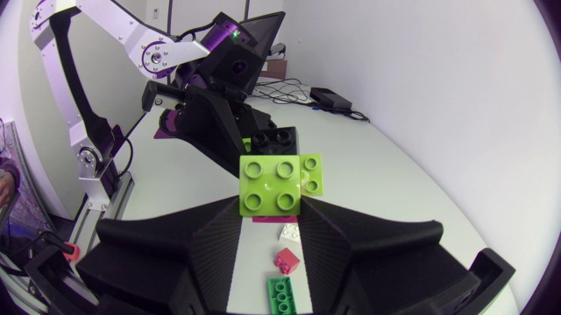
Tell me the width of the square lime brick at column 269, row 171 in the real world.

The real width of the square lime brick at column 269, row 171 is roughly 1.3 inches.

Estimate depth: the square lime brick at column 269, row 171.

Along the camera's viewing axis, the square lime brick at column 269, row 171 is 4.3 inches out.

